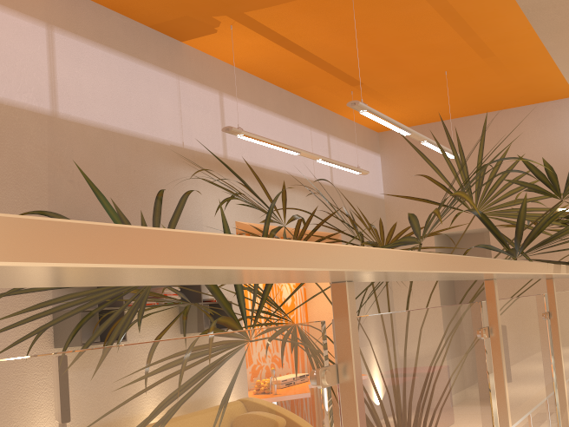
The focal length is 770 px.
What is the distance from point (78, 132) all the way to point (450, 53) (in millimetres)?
4275

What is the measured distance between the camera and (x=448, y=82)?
9589 millimetres

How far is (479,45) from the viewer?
824cm

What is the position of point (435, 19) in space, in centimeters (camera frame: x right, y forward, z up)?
(146, 740, 187)

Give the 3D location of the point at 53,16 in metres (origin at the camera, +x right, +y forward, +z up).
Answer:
(-1.77, 6.11, 1.51)

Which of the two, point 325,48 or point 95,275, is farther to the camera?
point 325,48

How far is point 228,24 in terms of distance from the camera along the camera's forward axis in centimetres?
722

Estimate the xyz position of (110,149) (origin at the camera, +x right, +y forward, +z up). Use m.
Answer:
(-1.42, 6.47, 0.52)

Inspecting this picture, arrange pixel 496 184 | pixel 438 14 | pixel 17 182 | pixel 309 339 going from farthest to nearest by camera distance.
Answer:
pixel 438 14, pixel 17 182, pixel 496 184, pixel 309 339

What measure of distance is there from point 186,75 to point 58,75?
1742mm

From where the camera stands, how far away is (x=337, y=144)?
10635mm

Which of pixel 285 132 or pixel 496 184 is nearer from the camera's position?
pixel 496 184

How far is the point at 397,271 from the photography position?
1.01 meters

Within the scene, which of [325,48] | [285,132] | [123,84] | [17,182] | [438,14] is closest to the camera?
[17,182]

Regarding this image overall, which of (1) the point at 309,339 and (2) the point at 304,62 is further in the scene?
(2) the point at 304,62

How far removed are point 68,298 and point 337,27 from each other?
5.24m

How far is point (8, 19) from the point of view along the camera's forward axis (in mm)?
5703

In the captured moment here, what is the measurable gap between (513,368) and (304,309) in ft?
26.8

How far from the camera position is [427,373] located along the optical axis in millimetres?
1608

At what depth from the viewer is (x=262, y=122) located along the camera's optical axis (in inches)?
347

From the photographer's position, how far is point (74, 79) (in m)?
6.21

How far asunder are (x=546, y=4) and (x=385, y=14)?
8.48 feet

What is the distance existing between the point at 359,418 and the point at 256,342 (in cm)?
27
